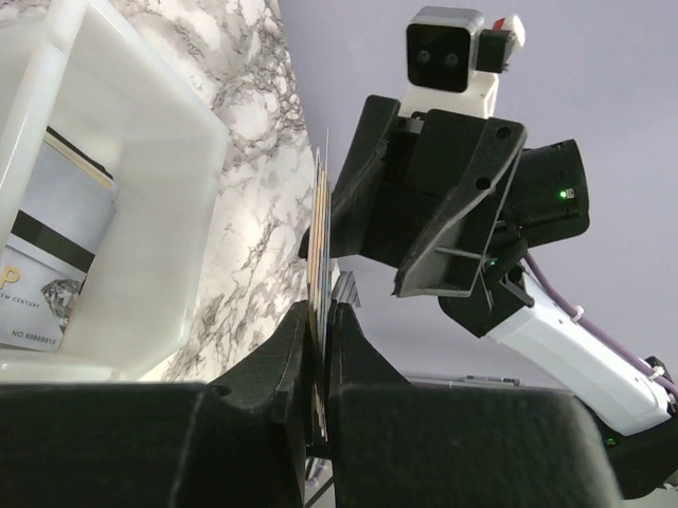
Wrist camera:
From the lens, point (498, 152) is about 22.1 cm away.
The distance from point (68, 185) to point (38, 374) is 10.7 cm.
Subtracting the depth of point (241, 440) from that of point (442, 251) gives 16.5 cm.
Of point (38, 374) and point (195, 284), the one with the larger depth is point (195, 284).
The z-distance from the camera to point (68, 185) is 23.7 cm.
The distance between the lens and point (489, 171) is 21.8 cm.
The real-world distance between point (489, 171) and point (442, 251) is approximately 5.0 cm.
